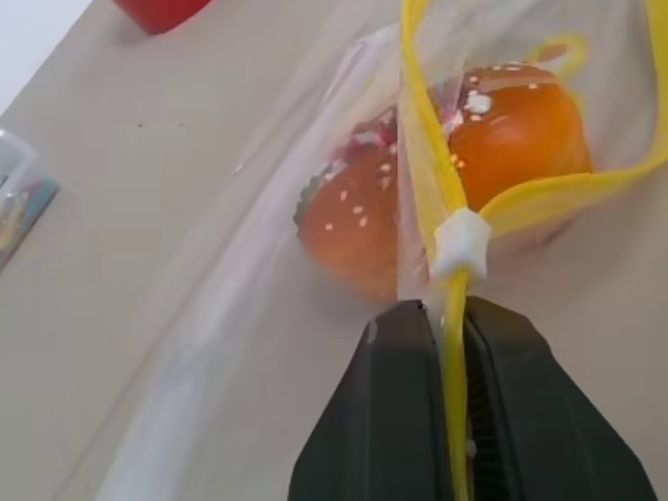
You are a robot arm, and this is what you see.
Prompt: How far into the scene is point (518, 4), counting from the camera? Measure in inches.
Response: Somewhere near 7.8 inches.

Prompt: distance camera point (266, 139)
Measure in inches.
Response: Point (266, 139) sits about 10.6 inches away.

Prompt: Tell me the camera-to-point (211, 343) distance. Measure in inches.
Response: Point (211, 343) sits about 8.5 inches away.

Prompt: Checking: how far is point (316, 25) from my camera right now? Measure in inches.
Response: Approximately 11.8 inches.

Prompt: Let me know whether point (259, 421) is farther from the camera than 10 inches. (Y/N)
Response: N.

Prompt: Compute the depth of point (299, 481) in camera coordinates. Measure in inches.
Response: Looks like 2.6 inches.

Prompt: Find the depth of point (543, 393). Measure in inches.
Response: About 2.7 inches from the camera.

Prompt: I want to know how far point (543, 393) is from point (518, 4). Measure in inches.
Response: Estimated: 6.3 inches.

